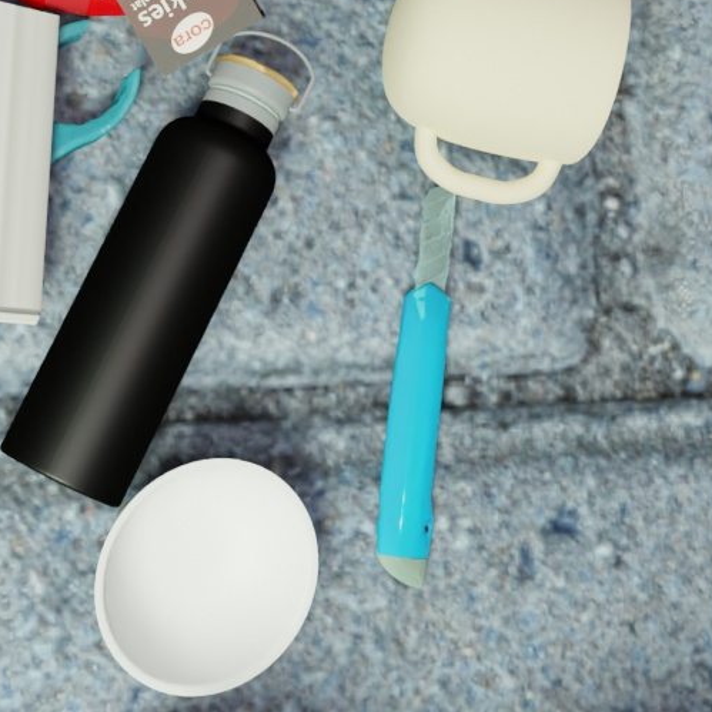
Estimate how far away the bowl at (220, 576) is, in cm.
61.2
